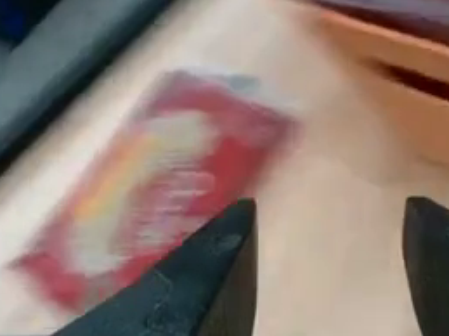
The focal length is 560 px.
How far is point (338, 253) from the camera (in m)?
0.274
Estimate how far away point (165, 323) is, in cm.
6.1
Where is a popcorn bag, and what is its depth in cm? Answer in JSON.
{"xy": [193, 151], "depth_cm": 33.6}
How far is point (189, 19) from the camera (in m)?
0.435
